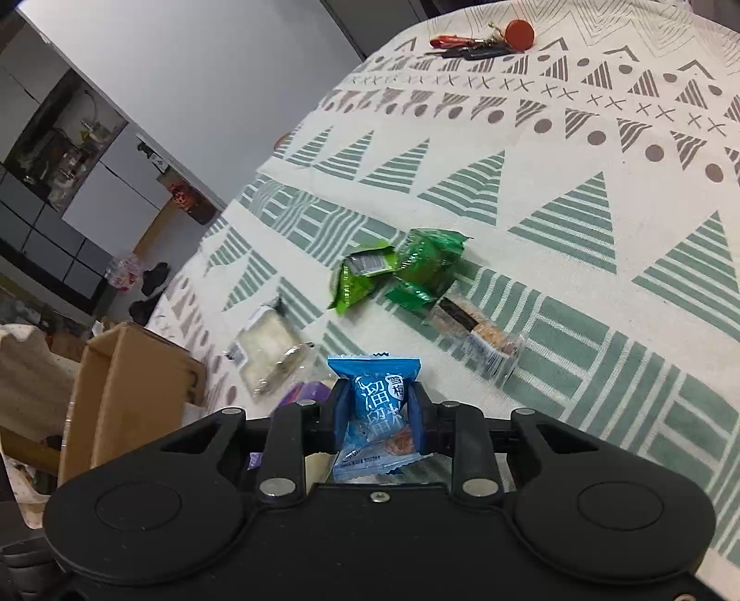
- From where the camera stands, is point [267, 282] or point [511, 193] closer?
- point [511, 193]
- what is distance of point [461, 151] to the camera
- 10.1 in
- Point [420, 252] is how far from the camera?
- 7.5 in
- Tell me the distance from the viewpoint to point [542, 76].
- 10.0 in
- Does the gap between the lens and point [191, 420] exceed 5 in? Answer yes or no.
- yes
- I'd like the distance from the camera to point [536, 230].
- 7.4 in
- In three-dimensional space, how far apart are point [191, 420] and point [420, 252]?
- 9.7 in
